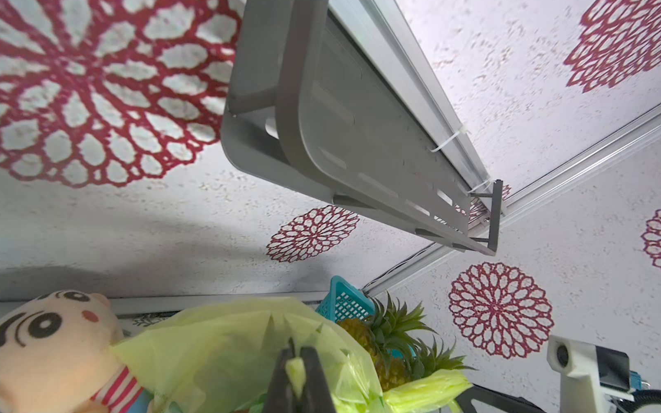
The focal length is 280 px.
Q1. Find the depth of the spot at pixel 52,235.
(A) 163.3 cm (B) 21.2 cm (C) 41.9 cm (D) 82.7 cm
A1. B

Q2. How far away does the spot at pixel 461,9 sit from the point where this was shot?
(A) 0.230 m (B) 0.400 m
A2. A

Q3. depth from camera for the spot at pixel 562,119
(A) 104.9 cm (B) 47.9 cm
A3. B

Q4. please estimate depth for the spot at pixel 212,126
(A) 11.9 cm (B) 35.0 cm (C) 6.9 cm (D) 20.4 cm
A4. D

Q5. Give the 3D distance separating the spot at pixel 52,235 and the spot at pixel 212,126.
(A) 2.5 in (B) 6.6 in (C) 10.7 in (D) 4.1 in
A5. B

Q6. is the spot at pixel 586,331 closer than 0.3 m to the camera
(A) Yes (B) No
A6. B

